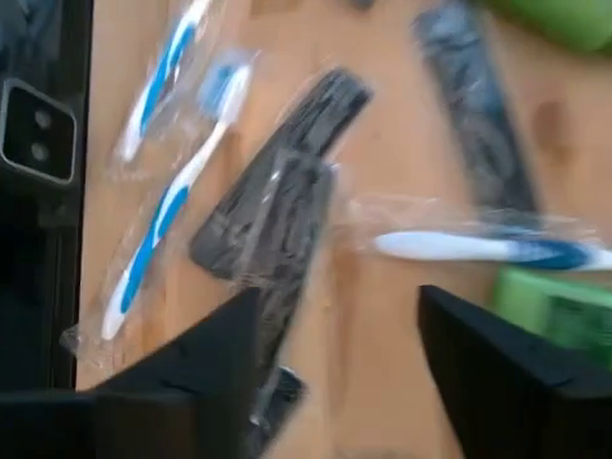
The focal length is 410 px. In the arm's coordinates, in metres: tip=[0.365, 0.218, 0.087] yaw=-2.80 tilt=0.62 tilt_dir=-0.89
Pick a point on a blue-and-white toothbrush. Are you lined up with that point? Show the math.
Blue-and-white toothbrush: at (225, 97)
Going straight down, the gripper lands at: (372, 309)
Error right in the picture ≈ -0.074 m
Error up in the picture ≈ 0.111 m
Picture right, in the arm's axes = (cos(yaw), sin(yaw)) = (cos(-2.80), sin(-2.80)) = (-0.942, -0.335)
Picture up, in the arm's axes = (-sin(yaw), cos(yaw)) = (0.335, -0.942)
Move = error right · picture right + error up · picture up = -0.074 · (-0.942, -0.335) + 0.111 · (0.335, -0.942) = (0.107, -0.080) m
Target = tip + move = (0.365, 0.218) + (0.107, -0.080) = (0.472, 0.138) m
Length of the move = √(0.107² + (-0.080)²) = 0.134 m
Lined up (within 0.02 m)? 0.134 ≥ 0.02, so no
